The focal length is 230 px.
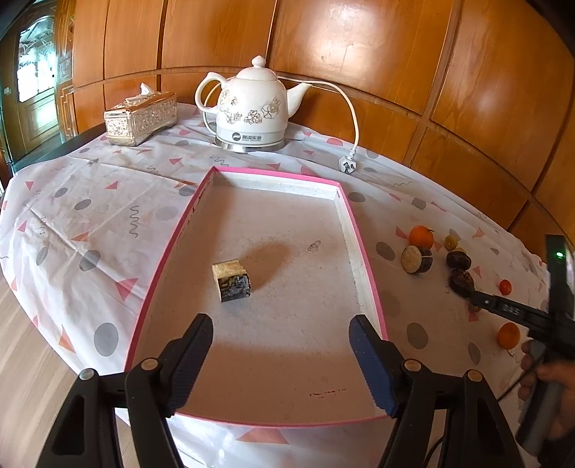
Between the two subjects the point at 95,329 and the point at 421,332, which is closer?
the point at 95,329

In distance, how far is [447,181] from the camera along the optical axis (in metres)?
0.472

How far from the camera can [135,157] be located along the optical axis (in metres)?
0.384

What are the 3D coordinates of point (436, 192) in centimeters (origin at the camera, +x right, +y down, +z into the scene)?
(34.7, -10.3, 46.2)

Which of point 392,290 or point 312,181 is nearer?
point 392,290

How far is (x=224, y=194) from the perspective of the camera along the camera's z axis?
1.022ft

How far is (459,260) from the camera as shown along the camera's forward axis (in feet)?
0.912

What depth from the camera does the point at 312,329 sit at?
0.186 meters

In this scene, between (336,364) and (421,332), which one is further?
(421,332)

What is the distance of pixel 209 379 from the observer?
0.458ft

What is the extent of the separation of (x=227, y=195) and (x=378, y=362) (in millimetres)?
283

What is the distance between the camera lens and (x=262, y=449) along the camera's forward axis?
0.110 metres

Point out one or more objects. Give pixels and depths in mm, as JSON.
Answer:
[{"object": "pink-rimmed rectangular tray", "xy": [362, 256], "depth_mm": 229}, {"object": "ornate tissue box", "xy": [142, 117], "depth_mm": 411}, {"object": "white floral kettle", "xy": [251, 107], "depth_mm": 381}]

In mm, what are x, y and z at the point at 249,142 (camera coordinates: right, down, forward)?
(-73, -180, 428)

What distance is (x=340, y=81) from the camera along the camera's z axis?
17.25 inches

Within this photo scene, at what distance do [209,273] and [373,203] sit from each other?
0.284m

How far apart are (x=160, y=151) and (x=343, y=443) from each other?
20.76 inches

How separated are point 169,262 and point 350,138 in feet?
1.584
